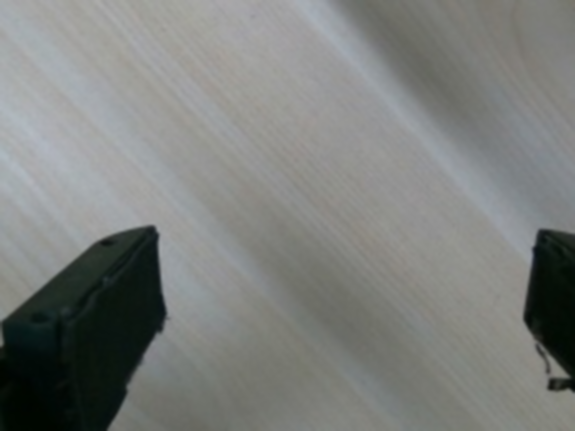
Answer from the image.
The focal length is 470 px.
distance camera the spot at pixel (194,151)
0.168 m

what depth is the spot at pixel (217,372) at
0.171 m

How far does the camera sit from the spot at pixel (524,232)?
0.173 m

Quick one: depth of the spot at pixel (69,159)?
0.166 m

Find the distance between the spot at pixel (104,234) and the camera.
0.168 m

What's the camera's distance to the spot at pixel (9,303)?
0.167 m

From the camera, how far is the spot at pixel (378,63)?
0.169 m

